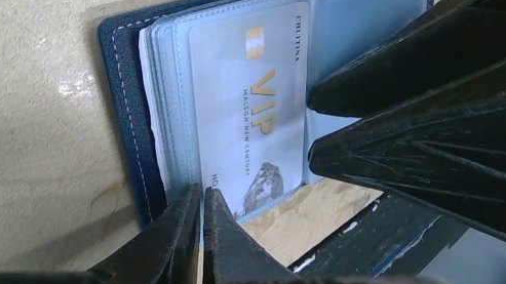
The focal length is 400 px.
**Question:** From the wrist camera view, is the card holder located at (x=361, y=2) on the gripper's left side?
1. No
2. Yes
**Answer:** 1. No

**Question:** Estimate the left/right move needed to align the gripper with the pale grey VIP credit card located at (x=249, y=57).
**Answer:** 1.8 centimetres to the right

